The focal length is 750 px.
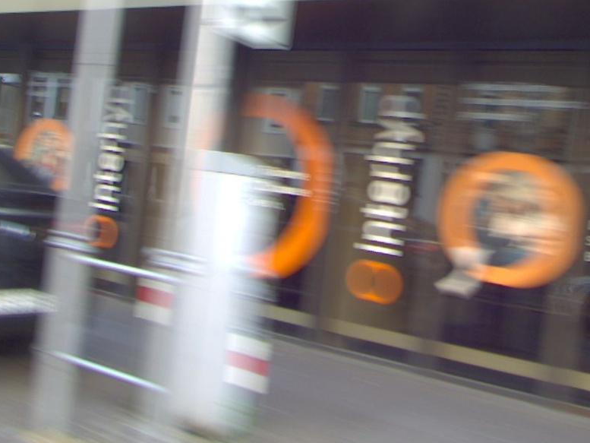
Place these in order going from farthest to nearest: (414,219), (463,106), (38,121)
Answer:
(38,121) > (414,219) > (463,106)

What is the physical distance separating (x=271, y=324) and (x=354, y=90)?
281 cm

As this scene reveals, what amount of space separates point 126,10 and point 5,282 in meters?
3.12

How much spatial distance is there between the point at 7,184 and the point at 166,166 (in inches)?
171

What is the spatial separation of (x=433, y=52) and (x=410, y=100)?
1.47 meters

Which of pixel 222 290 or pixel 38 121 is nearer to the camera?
pixel 222 290

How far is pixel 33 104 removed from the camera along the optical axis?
34.9 feet

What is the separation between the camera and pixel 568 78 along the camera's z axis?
6.82 metres

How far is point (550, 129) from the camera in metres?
8.53

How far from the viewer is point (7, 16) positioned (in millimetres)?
8316

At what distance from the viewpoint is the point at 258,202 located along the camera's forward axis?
4.75 m

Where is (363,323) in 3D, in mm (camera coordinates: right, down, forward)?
(772, 1084, 8238)

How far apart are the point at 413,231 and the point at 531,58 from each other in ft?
9.65

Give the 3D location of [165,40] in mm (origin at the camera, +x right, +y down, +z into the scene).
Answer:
(-1442, -1973, 8662)

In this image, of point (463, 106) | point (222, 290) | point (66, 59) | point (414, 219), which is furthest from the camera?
point (66, 59)

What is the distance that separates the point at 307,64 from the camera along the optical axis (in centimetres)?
816

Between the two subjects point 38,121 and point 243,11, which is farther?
point 38,121

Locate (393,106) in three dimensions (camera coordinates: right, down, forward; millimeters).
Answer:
(976, -1080, 7237)

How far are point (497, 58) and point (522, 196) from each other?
1.29 meters

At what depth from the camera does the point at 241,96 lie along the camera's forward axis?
820cm

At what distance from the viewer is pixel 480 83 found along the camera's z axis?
22.0 feet

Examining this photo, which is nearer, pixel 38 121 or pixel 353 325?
pixel 353 325

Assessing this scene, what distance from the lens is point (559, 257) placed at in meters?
6.24
